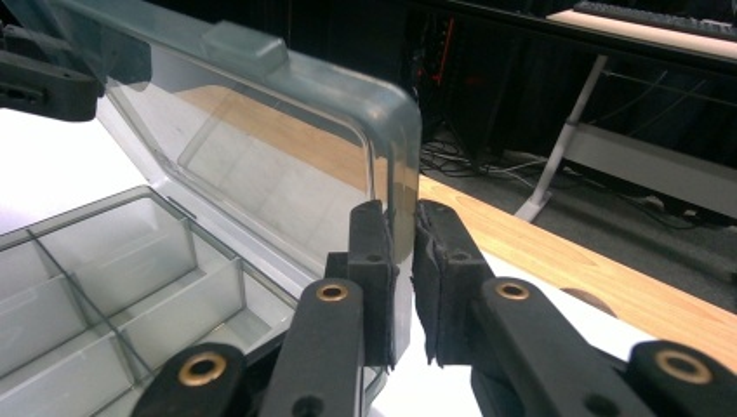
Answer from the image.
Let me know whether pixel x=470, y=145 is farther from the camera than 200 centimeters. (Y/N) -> N.
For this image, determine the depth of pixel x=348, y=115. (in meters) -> It's roughly 0.09 meters from the lens.
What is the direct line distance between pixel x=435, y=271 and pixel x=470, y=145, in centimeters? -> They're about 166 centimeters apart.
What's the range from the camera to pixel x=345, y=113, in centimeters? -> Its depth is about 9 centimeters.
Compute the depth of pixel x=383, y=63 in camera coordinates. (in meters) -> It's about 1.43 meters away.
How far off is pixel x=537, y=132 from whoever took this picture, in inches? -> Roughly 73 inches from the viewpoint.
